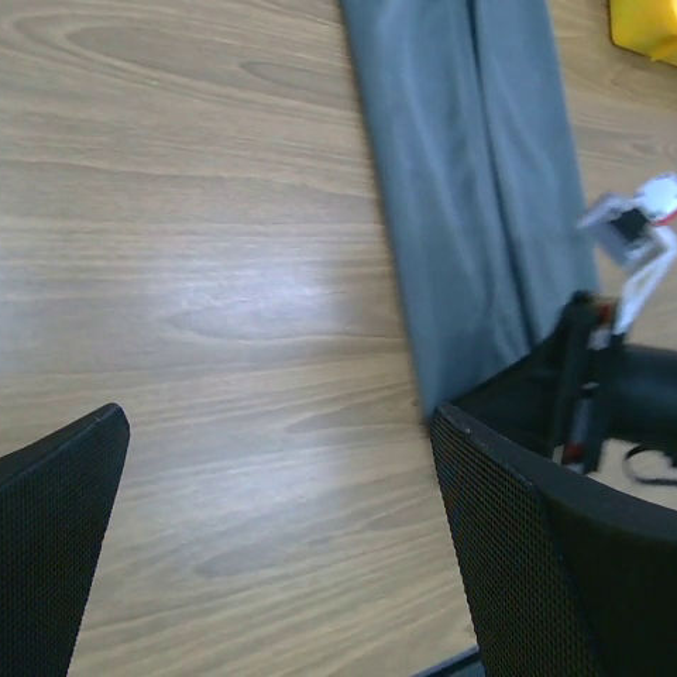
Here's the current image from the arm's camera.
### Give the straight-line distance between the grey cloth at x=459, y=76 and the tool tip. Use millimeters.
353 millimeters

